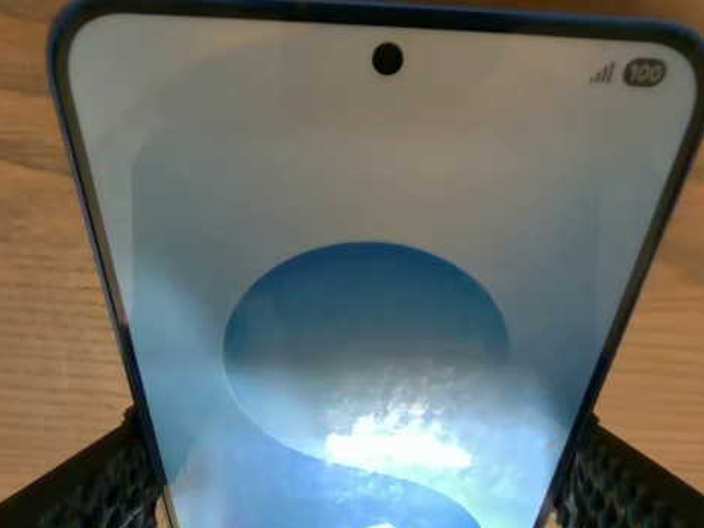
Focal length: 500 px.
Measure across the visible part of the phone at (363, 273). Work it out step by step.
True span ≈ 7.8 cm
Endpoints: (102, 273), (644, 273)
Apparent span = 644 - 102 = 542 px
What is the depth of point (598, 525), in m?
0.084
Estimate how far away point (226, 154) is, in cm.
6.2
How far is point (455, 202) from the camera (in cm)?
6.5
